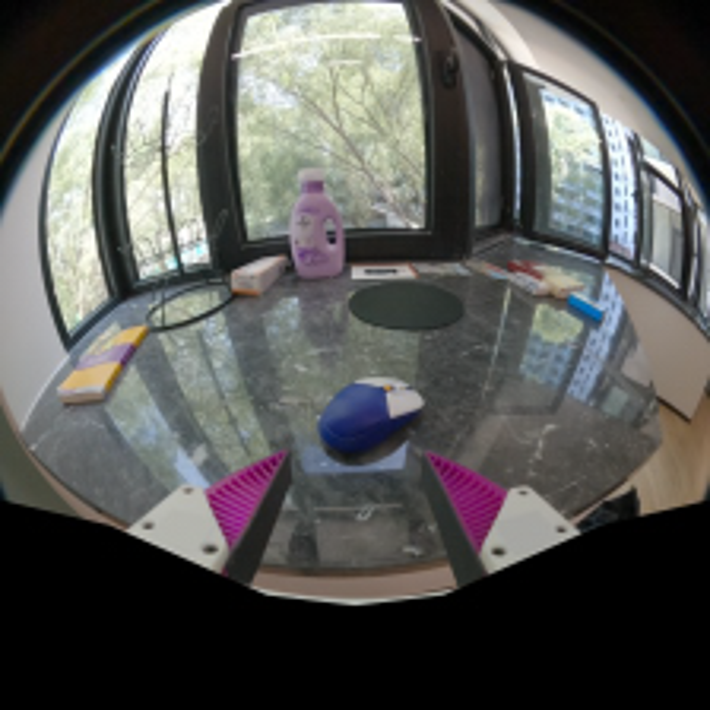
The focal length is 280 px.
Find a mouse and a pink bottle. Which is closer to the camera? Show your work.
Mouse: at (362, 413), depth ≈ 23.9 cm
Pink bottle: at (315, 258), depth ≈ 62.3 cm
Compare the depths: 23.9 < 62.3
Answer: mouse
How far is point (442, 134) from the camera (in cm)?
52.1
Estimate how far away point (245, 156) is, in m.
0.583
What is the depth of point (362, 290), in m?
0.576
